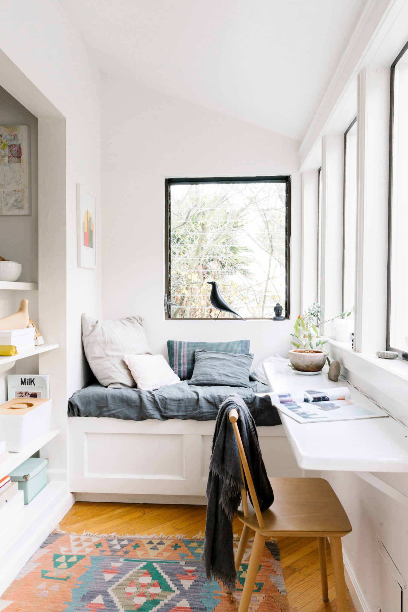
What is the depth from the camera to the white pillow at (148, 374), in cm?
247.7
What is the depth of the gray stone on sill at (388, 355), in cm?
151.5
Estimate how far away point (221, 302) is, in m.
2.873
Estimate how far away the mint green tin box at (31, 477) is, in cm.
207.0
